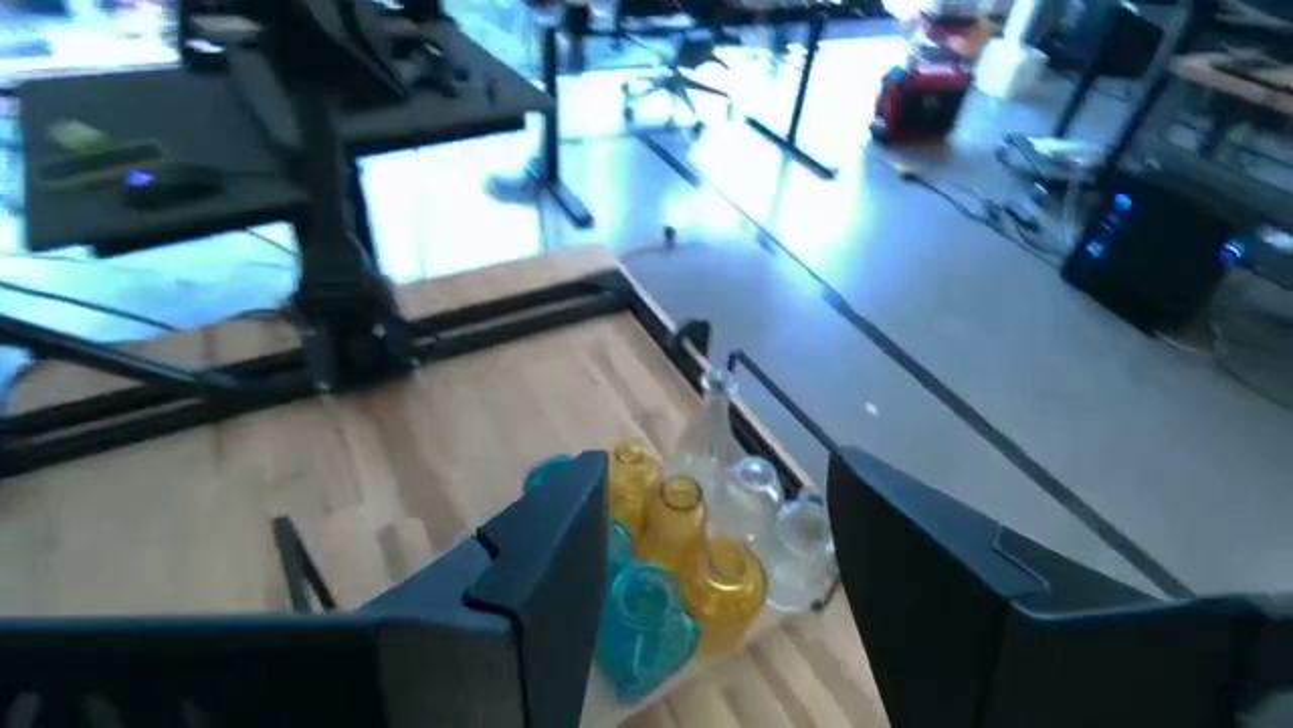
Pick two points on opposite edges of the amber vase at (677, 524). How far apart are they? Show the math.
Physical size ~ 4.8 cm
Opposite edges: (648, 515), (703, 533)
Size in pixels = sqrt((703 - 648)**2 + (533 - 515)**2) = 58 px
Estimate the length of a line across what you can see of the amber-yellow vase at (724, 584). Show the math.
Physical size ~ 8.7 cm
Opposite edges: (711, 538), (740, 641)
Size in pixels = sqrt((740 - 711)**2 + (641 - 538)**2) = 107 px
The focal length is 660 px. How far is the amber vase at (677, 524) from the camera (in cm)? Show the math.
Distance from the camera = focal length * physical size / size in pixels = 660 * 4.8 / 58 = 54.6 cm
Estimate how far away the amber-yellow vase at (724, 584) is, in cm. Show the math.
Distance from the camera = focal length * physical size / size in pixels = 660 * 8.7 / 107 = 53.7 cm
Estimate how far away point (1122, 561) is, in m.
1.727
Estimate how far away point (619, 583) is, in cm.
45.5
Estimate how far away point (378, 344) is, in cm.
78.5
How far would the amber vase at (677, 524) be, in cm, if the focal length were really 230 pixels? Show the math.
Distance from the camera = focal length * physical size / size in pixels = 230 * 4.8 / 58 = 19.0 cm
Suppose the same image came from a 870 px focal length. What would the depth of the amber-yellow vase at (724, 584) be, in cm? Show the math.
Distance from the camera = focal length * physical size / size in pixels = 870 * 8.7 / 107 = 70.7 cm
